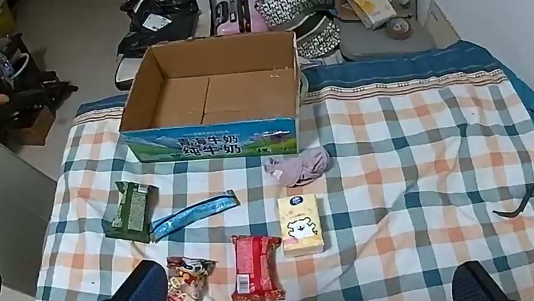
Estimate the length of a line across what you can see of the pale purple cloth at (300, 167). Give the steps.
Physical size: about 10.8 cm
Endpoints: (271, 174), (329, 161)
Apparent size = sqrt((329 - 271)^2 + (174 - 161)^2) = 59 px
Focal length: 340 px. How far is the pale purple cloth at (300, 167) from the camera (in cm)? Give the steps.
Distance = focal length * physical size / apparent size = 340 * 10.8 / 59 = 62.2 cm
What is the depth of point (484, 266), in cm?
53.9
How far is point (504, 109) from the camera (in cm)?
69.7
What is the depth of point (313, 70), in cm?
79.3
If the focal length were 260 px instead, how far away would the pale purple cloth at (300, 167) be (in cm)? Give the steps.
Distance = focal length * physical size / apparent size = 260 * 10.8 / 59 = 47.6 cm
